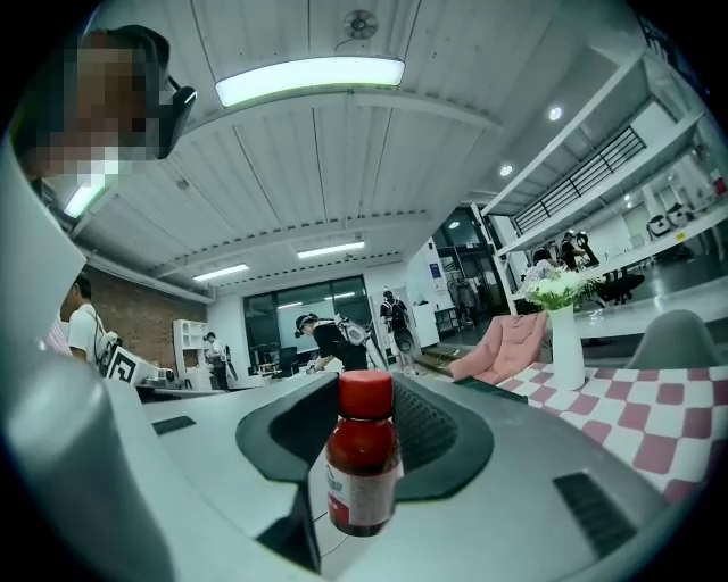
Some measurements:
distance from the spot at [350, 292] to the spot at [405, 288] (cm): 156
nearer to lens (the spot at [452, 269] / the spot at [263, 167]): spot at [263, 167]
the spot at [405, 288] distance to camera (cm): 434
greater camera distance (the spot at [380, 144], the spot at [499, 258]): spot at [380, 144]
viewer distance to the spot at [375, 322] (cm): 430
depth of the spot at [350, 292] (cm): 490
